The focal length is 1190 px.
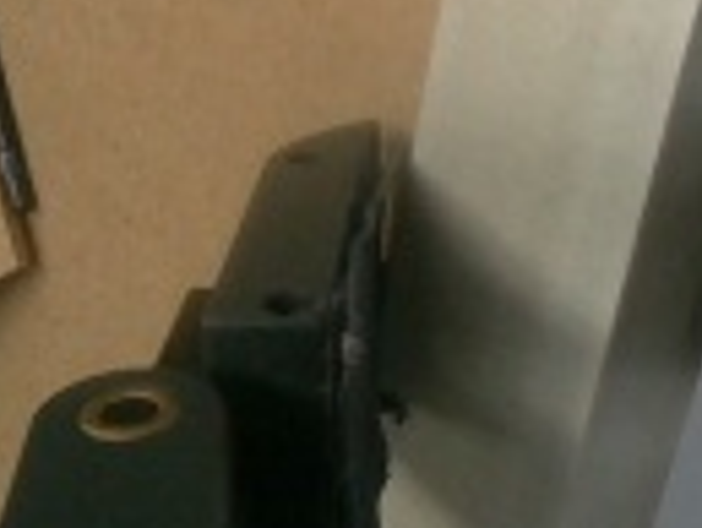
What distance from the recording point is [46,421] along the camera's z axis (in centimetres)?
7.0

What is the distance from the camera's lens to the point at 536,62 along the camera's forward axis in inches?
3.40

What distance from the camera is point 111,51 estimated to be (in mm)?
155

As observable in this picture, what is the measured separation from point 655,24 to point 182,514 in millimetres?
44

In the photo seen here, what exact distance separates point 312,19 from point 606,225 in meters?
0.04

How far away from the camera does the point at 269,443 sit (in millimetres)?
75

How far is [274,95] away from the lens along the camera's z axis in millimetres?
124

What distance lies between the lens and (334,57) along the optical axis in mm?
114

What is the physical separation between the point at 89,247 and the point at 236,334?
0.10m

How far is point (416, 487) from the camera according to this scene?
0.330 ft

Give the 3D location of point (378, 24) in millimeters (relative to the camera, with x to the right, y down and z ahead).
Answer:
(3, -22, 106)

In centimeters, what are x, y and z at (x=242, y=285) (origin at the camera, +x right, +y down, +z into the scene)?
(-0.7, 0.1, 7.7)

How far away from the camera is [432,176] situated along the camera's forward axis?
9.5 cm

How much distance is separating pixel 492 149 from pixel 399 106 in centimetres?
1.7

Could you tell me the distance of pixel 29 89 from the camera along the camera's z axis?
0.17 metres

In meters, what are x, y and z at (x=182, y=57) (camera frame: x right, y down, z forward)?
(-0.020, -0.025, 0.140)
